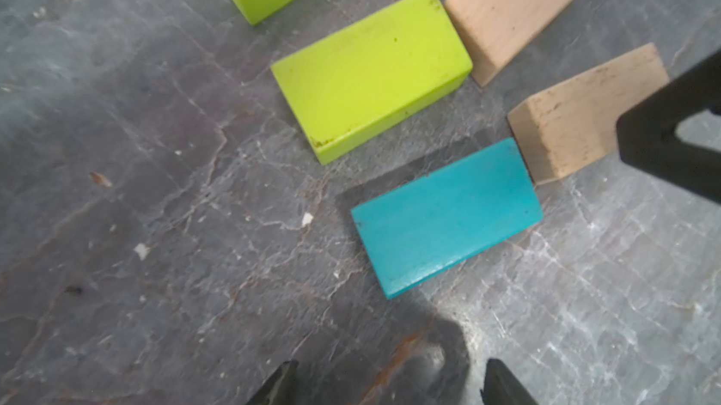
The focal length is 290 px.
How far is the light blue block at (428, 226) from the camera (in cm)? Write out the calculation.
Real size ≈ 6.1 cm
Opposite edges: (368, 254), (531, 181)
Size in pixels = √((531 - 368)² + (254 - 181)²) = 179 px
Distance from the camera = focal length × real size / size in pixels = 290 × 6.1 / 179 = 9.9 cm
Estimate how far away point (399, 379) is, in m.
0.102
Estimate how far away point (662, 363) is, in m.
0.119
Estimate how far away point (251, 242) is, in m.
0.097
